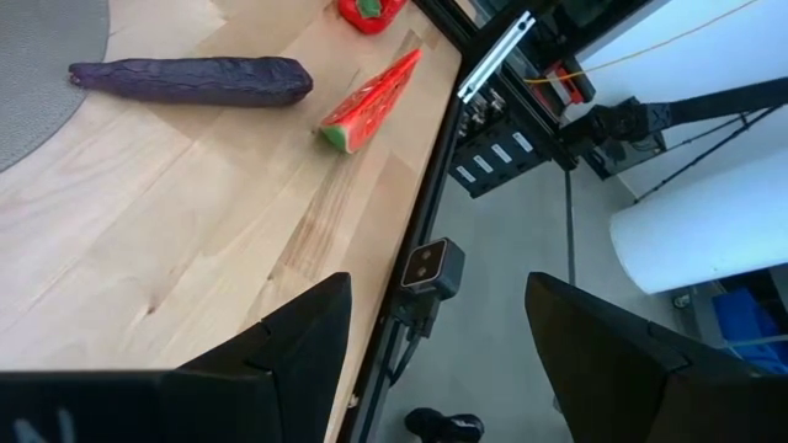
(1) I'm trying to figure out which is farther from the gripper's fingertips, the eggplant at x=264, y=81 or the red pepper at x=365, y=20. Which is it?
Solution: the red pepper
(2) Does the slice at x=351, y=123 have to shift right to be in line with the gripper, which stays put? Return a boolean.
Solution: true
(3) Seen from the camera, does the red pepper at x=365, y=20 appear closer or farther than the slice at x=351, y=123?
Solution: farther
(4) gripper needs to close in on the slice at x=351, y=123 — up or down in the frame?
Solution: up
